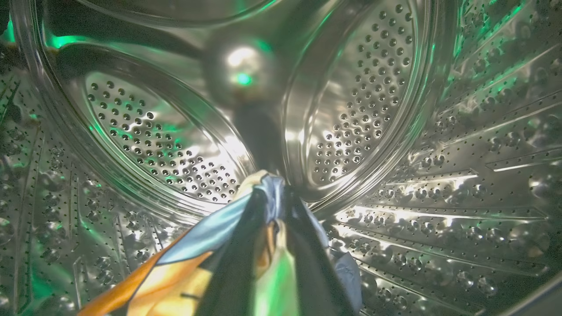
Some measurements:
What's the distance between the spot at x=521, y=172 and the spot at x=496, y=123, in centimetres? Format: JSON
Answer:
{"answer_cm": 5.3}
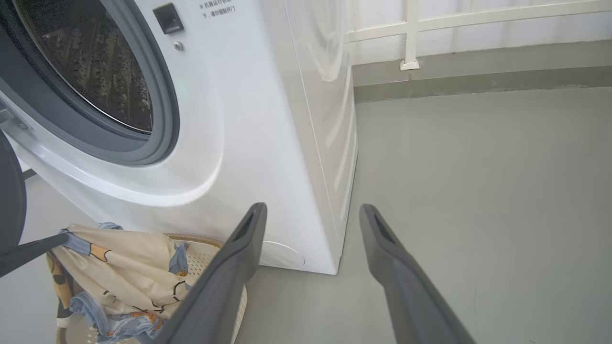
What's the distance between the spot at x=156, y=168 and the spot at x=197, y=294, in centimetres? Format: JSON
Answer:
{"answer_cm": 37.2}
